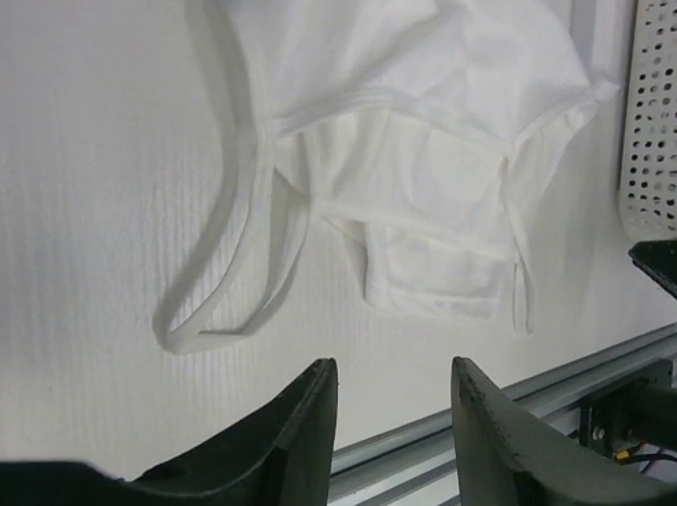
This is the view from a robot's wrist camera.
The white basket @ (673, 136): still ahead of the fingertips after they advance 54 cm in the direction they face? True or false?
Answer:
false
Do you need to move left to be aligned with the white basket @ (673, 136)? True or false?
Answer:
false
